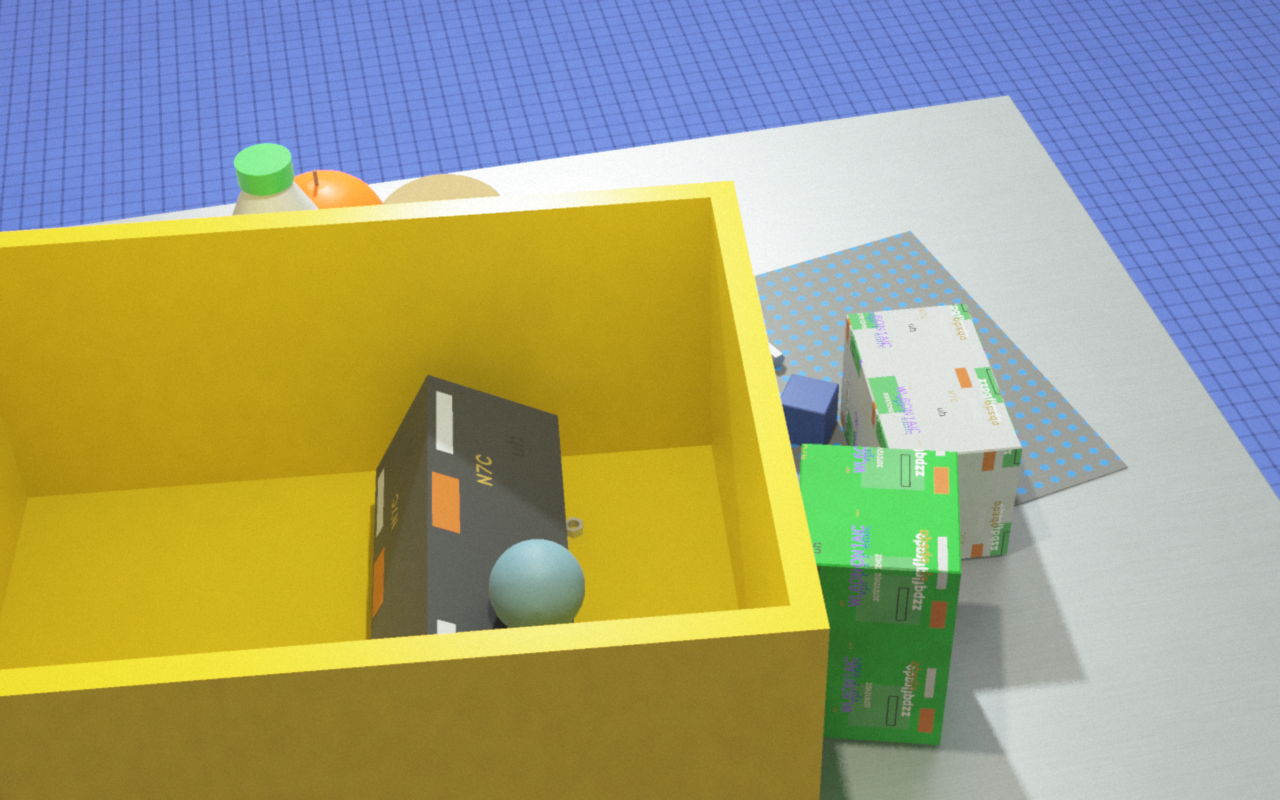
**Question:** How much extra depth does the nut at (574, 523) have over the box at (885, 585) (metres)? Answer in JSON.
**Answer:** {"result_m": 0.177}

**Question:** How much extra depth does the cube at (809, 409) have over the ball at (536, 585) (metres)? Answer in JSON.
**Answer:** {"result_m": 0.211}

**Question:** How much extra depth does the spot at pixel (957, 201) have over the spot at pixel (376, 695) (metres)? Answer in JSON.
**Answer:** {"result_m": 0.495}

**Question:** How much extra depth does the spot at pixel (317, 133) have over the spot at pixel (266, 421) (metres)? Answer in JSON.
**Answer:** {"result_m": 1.571}

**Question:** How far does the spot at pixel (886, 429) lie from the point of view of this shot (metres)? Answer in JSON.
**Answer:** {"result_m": 0.938}

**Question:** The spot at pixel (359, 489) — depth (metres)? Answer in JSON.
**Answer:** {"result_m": 1.022}

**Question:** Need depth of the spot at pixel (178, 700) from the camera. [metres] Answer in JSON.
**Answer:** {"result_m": 0.712}

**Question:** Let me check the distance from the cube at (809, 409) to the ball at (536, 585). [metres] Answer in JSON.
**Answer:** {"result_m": 0.262}

